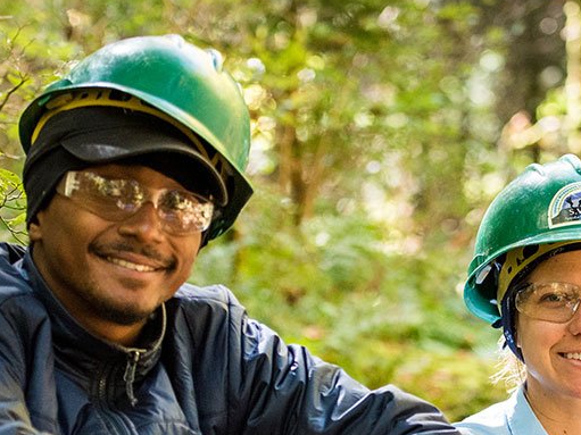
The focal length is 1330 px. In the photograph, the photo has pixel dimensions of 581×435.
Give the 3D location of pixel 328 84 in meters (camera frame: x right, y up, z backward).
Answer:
(0.26, 0.88, -8.94)

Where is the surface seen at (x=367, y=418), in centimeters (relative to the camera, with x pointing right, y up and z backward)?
(17, -45, -296)

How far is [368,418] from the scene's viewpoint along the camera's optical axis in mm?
2961

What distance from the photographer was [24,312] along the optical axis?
2700 mm

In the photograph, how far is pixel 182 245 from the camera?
2.85m

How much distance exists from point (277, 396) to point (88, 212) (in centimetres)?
61

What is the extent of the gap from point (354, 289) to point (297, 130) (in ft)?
3.72

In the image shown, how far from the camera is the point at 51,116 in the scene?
9.51 ft

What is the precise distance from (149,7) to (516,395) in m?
4.64

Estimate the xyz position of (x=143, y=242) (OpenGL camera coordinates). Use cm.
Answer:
(-30, -5, -278)

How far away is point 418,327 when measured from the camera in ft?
27.4

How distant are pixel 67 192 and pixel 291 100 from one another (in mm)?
5670

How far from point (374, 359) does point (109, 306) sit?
4.31 meters

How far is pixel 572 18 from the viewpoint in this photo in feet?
36.9

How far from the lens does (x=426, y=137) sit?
973 cm

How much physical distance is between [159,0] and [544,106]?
4791 mm

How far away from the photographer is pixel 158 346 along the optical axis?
288 centimetres

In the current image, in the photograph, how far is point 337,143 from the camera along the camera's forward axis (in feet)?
30.1
